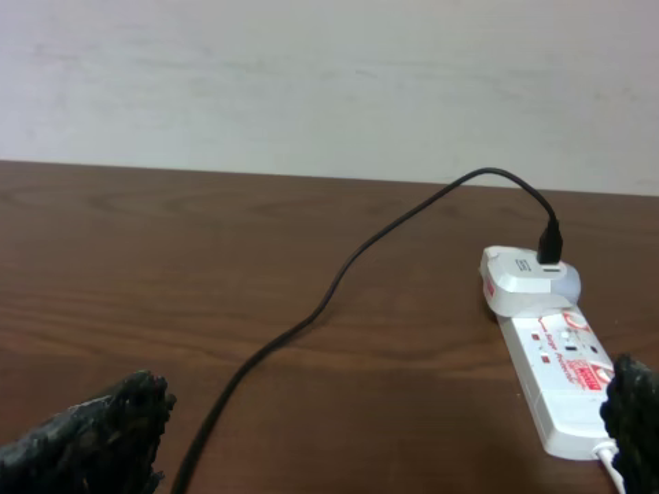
Prompt: Sanity check: how long is the white adaptor at (562, 361) really in millimetres?
Response: 157

Prompt: More than 100 millimeters wide: is that true of the white adaptor at (562, 361)? Write 1 for yes and 0 for no.
Response: 0

Prompt: Depth of the white adaptor at (562, 361) from the viewer in millimetres?
Response: 304

